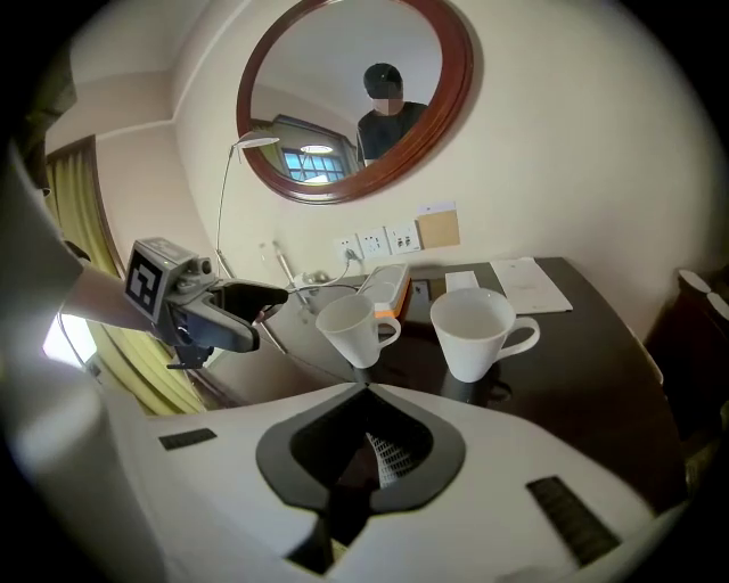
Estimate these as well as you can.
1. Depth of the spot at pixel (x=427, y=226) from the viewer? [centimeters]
42.8 centimeters.
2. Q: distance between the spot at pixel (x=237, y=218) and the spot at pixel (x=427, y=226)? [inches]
34.9 inches.
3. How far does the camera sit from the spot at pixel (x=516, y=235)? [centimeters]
34.1 centimeters.
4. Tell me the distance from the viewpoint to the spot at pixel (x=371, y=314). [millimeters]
211 millimeters.
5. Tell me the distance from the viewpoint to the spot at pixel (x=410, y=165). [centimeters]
34.4 centimeters.
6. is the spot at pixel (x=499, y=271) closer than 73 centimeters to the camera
Yes.
